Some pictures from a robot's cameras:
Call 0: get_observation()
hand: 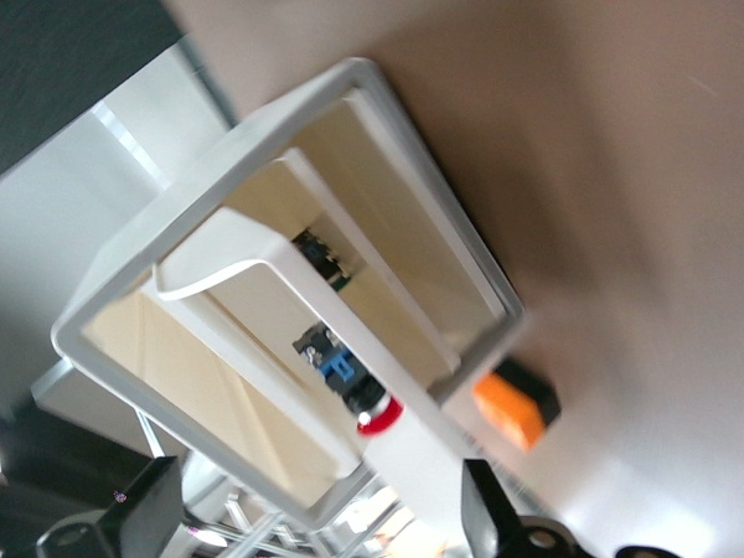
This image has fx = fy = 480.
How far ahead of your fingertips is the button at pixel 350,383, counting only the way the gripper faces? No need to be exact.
143 mm
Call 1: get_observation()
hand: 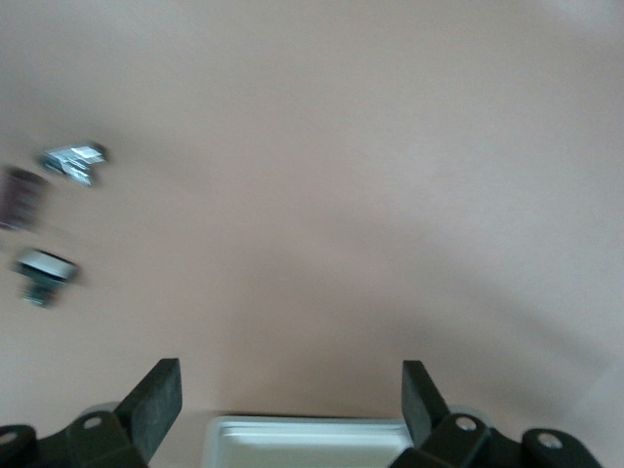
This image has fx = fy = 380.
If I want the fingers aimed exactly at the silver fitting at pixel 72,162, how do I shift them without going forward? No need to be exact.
238 mm to the left and 120 mm up
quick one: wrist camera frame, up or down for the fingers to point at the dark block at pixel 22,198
Up
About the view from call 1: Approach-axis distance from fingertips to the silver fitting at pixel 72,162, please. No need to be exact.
230 mm
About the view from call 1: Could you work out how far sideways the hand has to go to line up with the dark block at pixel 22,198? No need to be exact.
292 mm to the left
